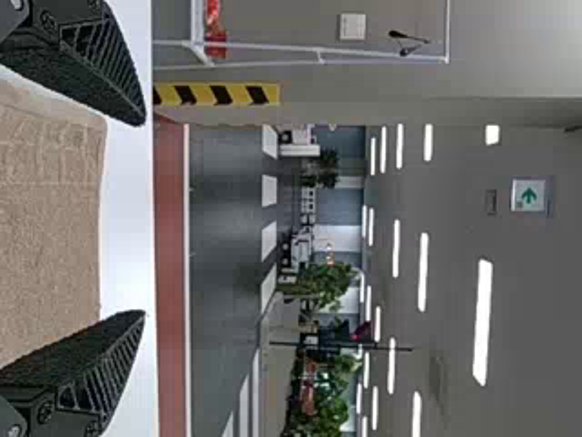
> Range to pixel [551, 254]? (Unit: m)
Maybe 2.785 metres.
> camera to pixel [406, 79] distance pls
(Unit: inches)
It's 75.9 inches away.
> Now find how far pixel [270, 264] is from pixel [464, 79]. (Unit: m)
The distance is about 6.093 metres.
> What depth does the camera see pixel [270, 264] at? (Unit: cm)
Approximately 765.0 centimetres.
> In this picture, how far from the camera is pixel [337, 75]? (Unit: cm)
Close to 196.0 centimetres.
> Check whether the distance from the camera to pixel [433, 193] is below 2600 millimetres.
no
